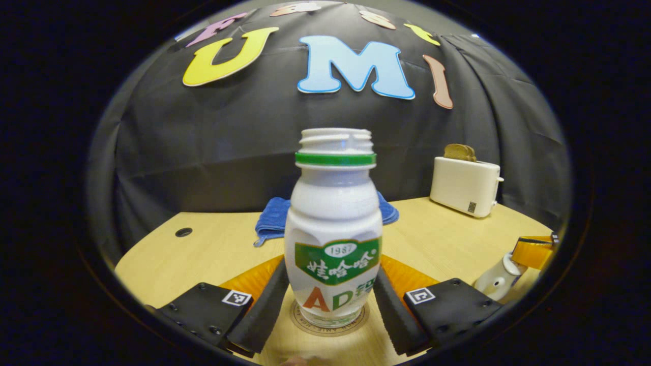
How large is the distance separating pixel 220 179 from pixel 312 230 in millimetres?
427

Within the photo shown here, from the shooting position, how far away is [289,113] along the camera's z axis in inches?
14.45

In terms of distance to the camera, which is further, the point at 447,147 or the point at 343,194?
the point at 447,147

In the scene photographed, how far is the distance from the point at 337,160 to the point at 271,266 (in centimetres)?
11.4

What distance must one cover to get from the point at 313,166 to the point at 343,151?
15 millimetres

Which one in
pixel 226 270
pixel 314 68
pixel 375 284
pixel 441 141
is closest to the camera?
pixel 375 284

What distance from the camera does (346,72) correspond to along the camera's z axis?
0.35 m

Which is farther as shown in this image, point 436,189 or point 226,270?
point 436,189

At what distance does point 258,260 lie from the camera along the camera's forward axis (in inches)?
9.06

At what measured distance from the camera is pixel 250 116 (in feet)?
1.16

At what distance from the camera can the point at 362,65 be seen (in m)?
0.35

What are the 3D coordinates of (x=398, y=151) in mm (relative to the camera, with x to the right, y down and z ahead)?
(210, -116, 429)

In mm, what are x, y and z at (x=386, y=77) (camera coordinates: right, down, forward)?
(184, -378, 366)

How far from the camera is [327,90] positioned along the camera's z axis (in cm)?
36.1

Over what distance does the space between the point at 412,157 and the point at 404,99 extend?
20.8 cm

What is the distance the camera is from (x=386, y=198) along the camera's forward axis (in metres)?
0.47

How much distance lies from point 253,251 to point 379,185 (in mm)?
380

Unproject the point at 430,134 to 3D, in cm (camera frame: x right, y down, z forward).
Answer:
(34.5, -19.3, 43.3)

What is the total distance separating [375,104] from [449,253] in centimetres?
44.4

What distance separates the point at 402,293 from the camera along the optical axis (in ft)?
0.24

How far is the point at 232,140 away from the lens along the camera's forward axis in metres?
0.36

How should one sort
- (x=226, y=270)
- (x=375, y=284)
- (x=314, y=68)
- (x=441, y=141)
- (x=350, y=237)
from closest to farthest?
1. (x=350, y=237)
2. (x=375, y=284)
3. (x=226, y=270)
4. (x=314, y=68)
5. (x=441, y=141)

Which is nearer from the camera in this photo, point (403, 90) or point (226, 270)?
point (226, 270)
